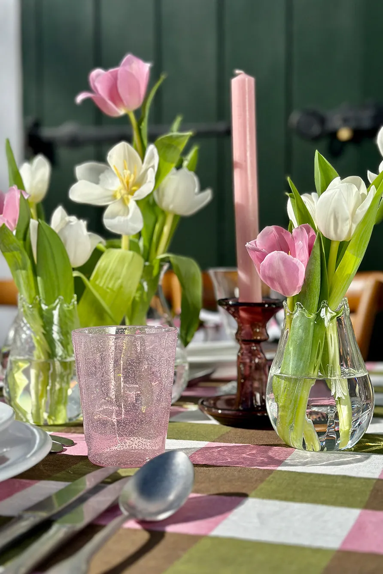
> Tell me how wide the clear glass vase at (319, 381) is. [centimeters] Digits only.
7.5
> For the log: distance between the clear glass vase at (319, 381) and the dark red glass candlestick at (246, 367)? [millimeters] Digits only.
131
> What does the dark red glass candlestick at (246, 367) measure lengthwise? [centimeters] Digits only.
10.4
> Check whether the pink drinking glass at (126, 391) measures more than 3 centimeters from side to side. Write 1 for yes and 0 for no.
1
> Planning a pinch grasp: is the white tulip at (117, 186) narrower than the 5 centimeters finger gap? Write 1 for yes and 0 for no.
0
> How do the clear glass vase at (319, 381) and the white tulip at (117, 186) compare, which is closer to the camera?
clear glass vase
